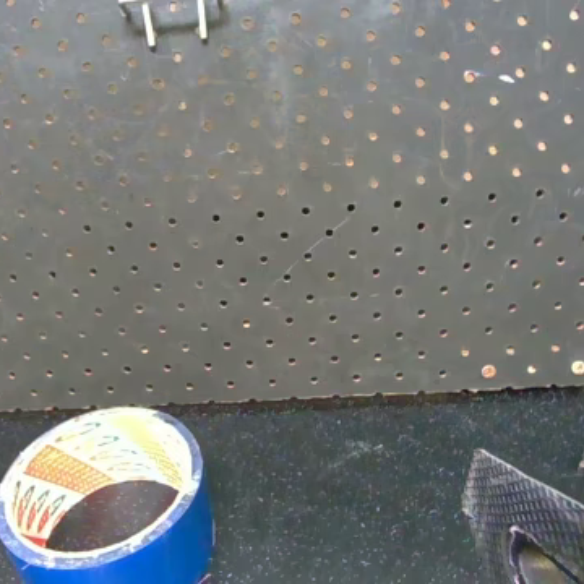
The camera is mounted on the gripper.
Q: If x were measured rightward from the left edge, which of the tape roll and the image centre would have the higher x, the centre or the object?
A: the centre
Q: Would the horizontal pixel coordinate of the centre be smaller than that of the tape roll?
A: no
